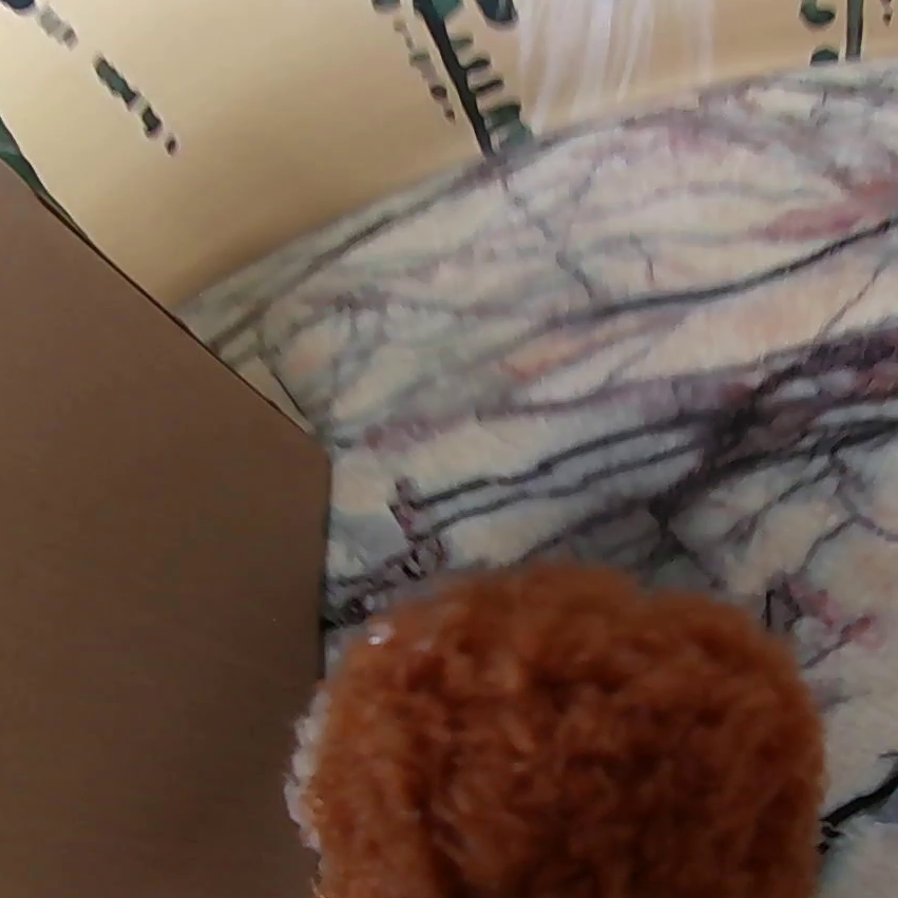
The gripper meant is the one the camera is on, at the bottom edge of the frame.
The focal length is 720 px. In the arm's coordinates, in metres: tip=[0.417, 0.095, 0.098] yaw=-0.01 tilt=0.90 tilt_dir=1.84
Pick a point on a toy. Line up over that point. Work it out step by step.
Toy: at (553, 768)
Spot straight below the gripper: (550, 892)
Error right in the image ≈ 0.005 m
Error up in the image ≈ 0.017 m
Image right, in the arm's axes = (cos(yaw), sin(yaw)) = (cos(-0.01), sin(-0.01)) = (1.000, -0.010)
Image up, in the arm's axes = (-sin(yaw), cos(yaw)) = (0.010, 1.000)
Move = error right × image right + error up × image up = 0.005 × (1.000, -0.010) + 0.017 × (0.010, 1.000) = (0.005, 0.017) m
New position = tip + move = (0.417, 0.095) + (0.005, 0.017) = (0.422, 0.112) m
Length of the move = √(0.005² + 0.017²) = 0.018 m
Already lined up (within 0.02 m)? 0.018 < 0.02, so yes
